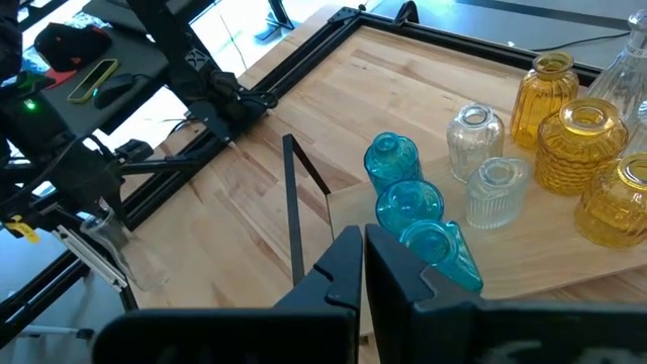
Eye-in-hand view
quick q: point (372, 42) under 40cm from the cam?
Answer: No
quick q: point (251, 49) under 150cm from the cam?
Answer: No
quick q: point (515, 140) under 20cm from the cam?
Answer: No
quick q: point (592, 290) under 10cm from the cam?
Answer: No
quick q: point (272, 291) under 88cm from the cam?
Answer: Yes
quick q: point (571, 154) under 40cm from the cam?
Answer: Yes
